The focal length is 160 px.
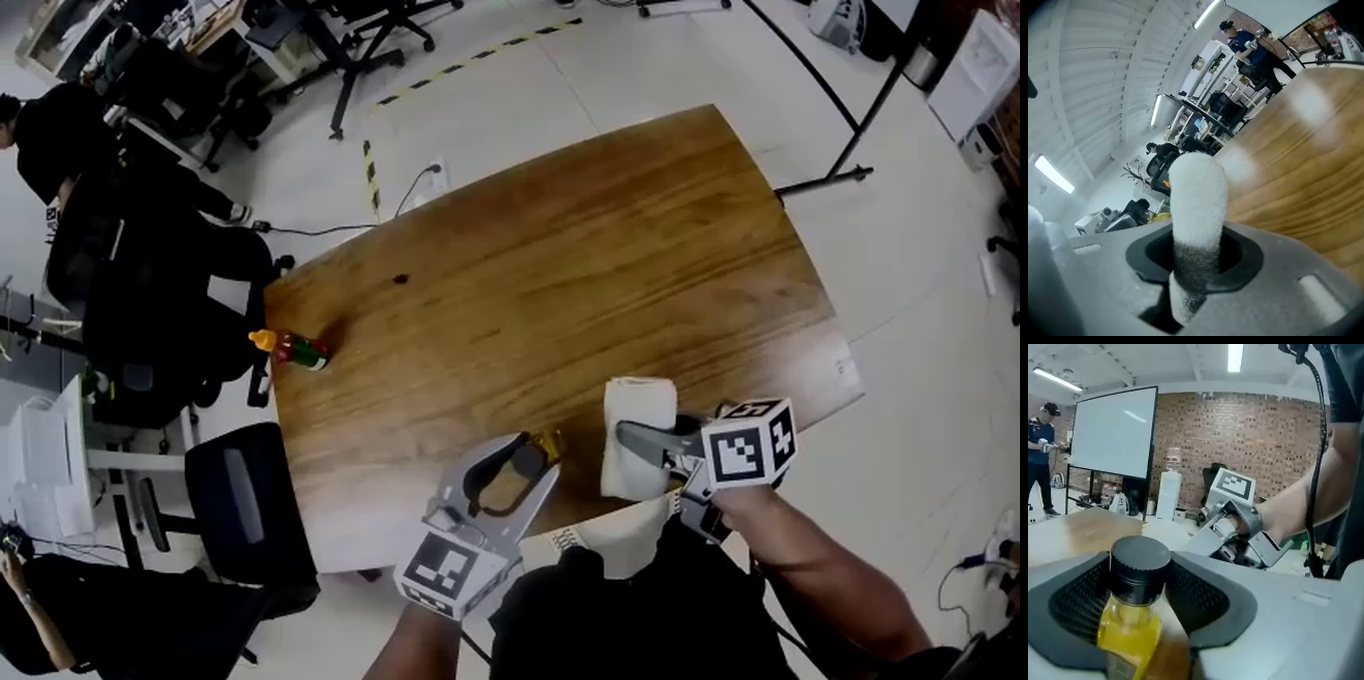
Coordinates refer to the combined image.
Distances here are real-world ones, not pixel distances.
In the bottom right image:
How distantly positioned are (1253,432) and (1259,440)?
0.564 feet

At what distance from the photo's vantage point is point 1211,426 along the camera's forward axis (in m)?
2.718

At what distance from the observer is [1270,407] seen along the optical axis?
8.438 ft

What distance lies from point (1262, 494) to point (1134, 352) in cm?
338.6

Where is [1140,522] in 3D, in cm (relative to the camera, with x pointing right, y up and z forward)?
(-21.5, -4.7, 61.1)

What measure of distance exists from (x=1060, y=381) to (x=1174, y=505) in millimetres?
3305

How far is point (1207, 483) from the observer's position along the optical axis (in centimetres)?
260.0

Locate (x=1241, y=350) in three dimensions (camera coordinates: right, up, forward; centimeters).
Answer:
(74.8, 184.6, 137.7)

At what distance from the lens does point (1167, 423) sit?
276.0 centimetres

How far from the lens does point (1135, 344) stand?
1.478 meters

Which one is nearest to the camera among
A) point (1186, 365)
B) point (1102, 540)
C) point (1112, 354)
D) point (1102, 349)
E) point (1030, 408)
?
point (1102, 540)

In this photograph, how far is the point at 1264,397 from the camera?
99.69 inches

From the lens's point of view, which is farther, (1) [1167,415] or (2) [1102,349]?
(1) [1167,415]

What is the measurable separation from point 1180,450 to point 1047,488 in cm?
229.2

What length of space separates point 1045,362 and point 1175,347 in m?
2.681

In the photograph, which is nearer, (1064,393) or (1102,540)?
(1102,540)

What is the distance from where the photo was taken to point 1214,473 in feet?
8.423

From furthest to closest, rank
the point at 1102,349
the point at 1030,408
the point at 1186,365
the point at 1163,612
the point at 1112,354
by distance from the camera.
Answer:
the point at 1030,408, the point at 1186,365, the point at 1112,354, the point at 1102,349, the point at 1163,612

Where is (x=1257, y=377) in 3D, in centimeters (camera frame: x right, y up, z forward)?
(141.5, 241.8, 244.6)

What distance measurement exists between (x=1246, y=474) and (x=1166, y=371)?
8.475 feet

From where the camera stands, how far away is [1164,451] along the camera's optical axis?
9.475 feet

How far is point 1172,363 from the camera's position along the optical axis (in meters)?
2.139

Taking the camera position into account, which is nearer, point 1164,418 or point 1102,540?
point 1102,540
